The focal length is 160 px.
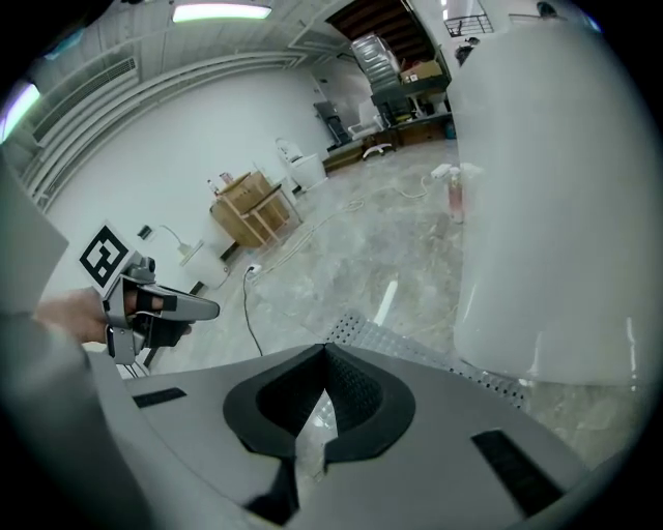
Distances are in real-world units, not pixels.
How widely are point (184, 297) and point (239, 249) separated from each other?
7.255ft

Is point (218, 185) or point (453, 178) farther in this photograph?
point (218, 185)

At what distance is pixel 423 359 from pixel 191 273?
198.5cm

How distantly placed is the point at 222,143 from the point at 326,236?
2.327 metres

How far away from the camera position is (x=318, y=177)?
247.6cm

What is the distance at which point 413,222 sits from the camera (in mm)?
788

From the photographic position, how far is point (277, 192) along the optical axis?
130.2 cm

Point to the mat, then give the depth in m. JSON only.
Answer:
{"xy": [363, 334], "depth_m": 0.521}

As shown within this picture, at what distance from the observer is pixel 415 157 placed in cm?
146.6

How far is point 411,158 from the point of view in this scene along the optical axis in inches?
58.23

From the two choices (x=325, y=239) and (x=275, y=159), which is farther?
(x=275, y=159)

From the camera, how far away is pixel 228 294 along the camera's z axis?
1.288 meters

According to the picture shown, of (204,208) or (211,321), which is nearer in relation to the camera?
(211,321)

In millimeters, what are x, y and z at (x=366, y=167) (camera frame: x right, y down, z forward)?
(552, -1377, 1963)

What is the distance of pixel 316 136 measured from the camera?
9.381 feet

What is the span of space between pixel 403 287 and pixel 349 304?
0.229 metres

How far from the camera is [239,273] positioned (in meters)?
1.478

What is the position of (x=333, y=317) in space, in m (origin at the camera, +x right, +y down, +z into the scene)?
(0.026, 0.217, 0.636)

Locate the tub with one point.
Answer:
(559, 208)
